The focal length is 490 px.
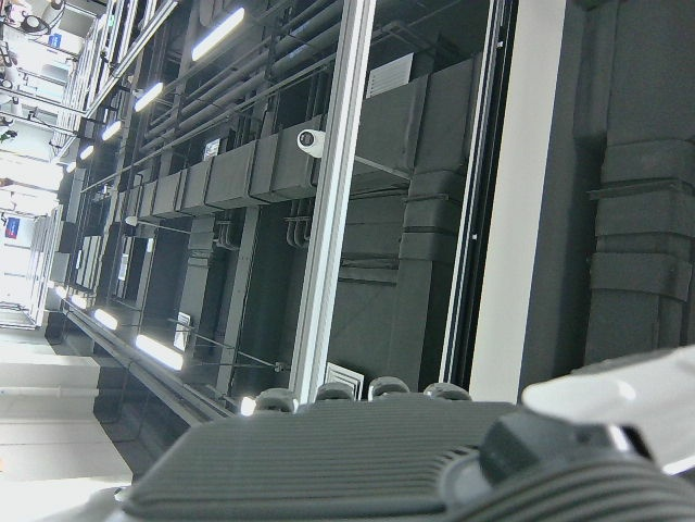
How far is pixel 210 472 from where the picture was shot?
96 millimetres

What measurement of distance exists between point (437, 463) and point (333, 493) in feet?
0.07

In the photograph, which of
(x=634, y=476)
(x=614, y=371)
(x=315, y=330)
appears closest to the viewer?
(x=634, y=476)

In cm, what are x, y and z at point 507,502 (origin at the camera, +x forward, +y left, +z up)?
(7.7, -2.5, -3.7)

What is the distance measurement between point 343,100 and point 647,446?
102.6cm

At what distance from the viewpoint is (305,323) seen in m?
1.01

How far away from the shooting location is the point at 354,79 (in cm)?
104.9

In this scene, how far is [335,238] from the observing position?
1.01 metres

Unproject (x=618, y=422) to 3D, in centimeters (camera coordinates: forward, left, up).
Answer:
(8.7, -4.7, -2.8)

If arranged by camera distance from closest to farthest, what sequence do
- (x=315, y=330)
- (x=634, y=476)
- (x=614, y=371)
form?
(x=634, y=476) < (x=614, y=371) < (x=315, y=330)

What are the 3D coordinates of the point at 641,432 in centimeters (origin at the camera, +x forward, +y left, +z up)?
(8.7, -5.2, -3.0)

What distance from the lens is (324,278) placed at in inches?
39.75

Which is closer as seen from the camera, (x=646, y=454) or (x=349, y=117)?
(x=646, y=454)

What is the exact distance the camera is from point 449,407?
0.413ft

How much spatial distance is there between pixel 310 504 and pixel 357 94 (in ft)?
3.41

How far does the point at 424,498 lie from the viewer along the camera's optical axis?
87 mm

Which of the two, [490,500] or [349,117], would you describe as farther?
[349,117]

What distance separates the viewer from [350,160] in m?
1.03

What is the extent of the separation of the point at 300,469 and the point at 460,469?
3.1 centimetres

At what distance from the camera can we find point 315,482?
93 millimetres

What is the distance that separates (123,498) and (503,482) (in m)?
0.07

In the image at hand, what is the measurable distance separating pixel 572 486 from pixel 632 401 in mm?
23
